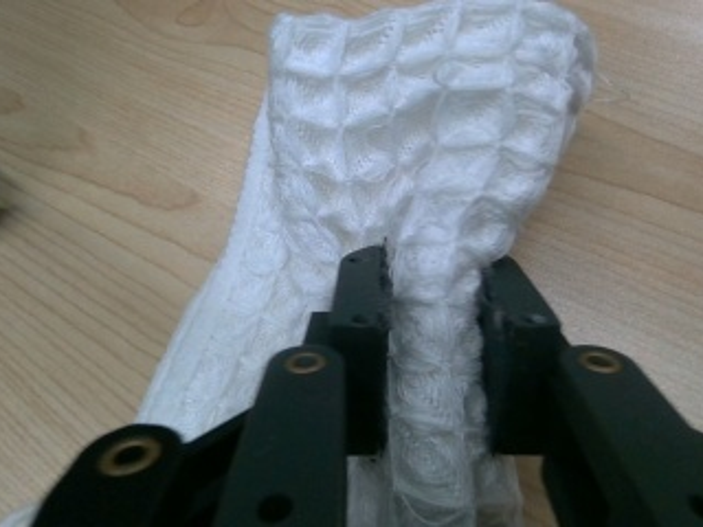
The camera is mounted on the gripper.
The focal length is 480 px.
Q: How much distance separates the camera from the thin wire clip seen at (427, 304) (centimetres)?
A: no thin wire clip in this image
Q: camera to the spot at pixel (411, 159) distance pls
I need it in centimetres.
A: 9.3
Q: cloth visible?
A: yes
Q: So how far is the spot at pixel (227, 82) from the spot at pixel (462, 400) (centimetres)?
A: 12.3
